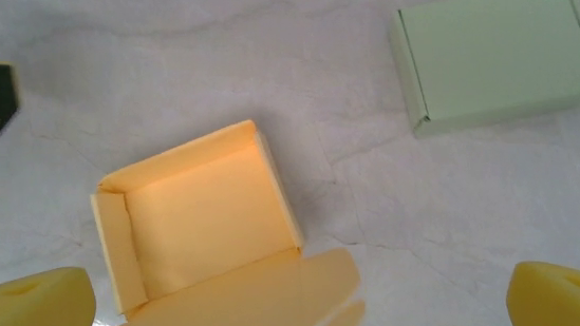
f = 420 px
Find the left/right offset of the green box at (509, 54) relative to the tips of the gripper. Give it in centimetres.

right: 18 cm

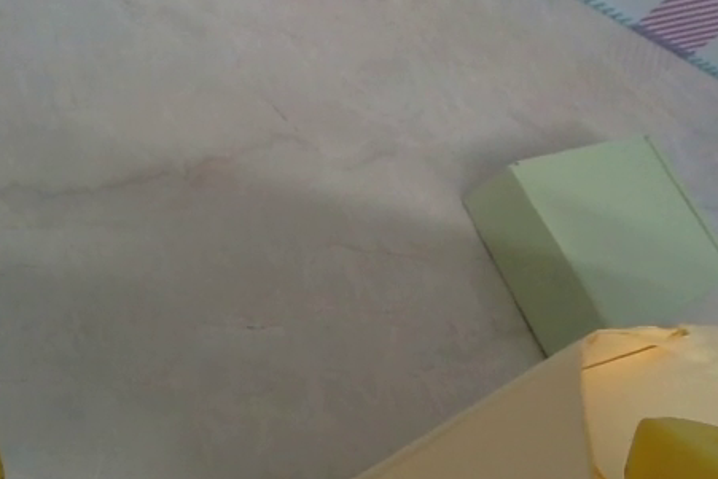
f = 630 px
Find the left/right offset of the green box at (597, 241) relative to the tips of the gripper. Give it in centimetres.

right: 15 cm

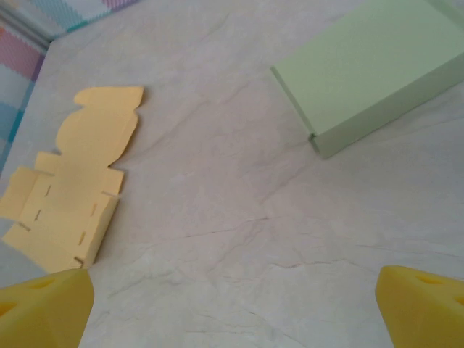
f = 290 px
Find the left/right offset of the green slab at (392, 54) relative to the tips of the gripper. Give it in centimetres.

right: 14 cm

